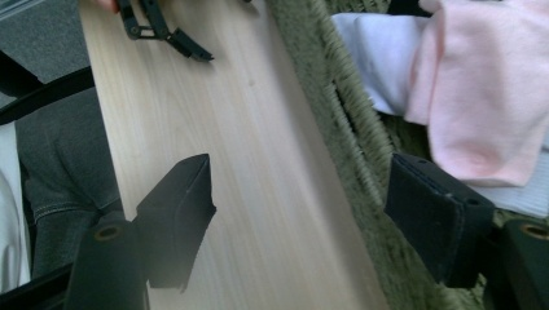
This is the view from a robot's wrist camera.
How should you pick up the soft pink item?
Pinch a loose fold of it gently between your jaws and lift it straight up, so it doesn't drag the other fabric along.
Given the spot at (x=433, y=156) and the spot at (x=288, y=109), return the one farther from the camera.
The spot at (x=288, y=109)
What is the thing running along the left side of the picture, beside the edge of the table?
It looks like dark grey clothing worn by a person sitting there.
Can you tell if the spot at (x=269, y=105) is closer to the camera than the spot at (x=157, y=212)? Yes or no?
No
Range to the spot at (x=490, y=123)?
19.0 centimeters
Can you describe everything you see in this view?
A pale wooden surface runs through the middle of the view, with a green, woven-looking container beside it holding white and pink fabric items. Dark gripper jaws reach in from the lower edge, and part of another black gripper-like device shows at the top. On the left, someone's dark grey clothing is visible next to the surface.
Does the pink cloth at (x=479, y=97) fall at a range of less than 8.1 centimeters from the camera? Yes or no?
No
